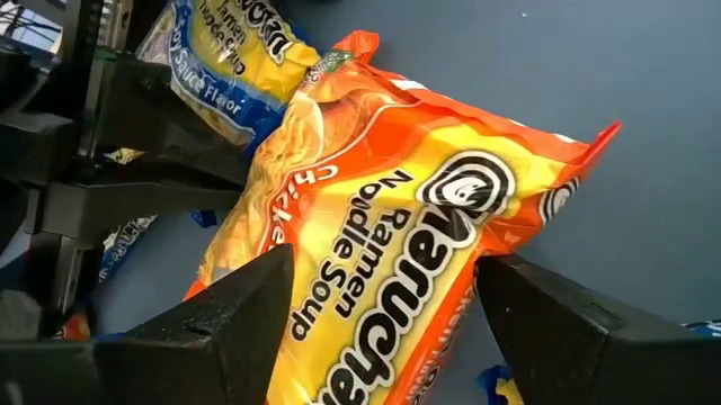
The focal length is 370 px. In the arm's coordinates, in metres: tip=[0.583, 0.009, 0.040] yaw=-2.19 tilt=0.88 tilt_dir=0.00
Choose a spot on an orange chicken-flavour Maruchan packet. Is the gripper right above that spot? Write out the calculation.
Orange chicken-flavour Maruchan packet: at (407, 183)
Where the gripper would land: (394, 263)
Gap right in the picture ≈ 0.014 m
Gap up in the picture ≈ 0.017 m
Picture right, in the arm's axes = (cos(yaw), sin(yaw)) = (cos(-2.19), sin(-2.19)) = (-0.580, -0.814)
Picture up, in the arm's axes = (-sin(yaw), cos(yaw)) = (0.814, -0.580)
Move = gap right · picture right + gap up · picture up = 0.014 · (-0.580, -0.814) + 0.017 · (0.814, -0.580) = (0.006, -0.021) m
New position = tip + move = (0.583, 0.009) + (0.006, -0.021) = (0.589, -0.012) m
Distance to move = √(0.006² + (-0.021)²) = 0.022 m
Lined up (within 0.02 m)? 0.022 ≥ 0.02, so no
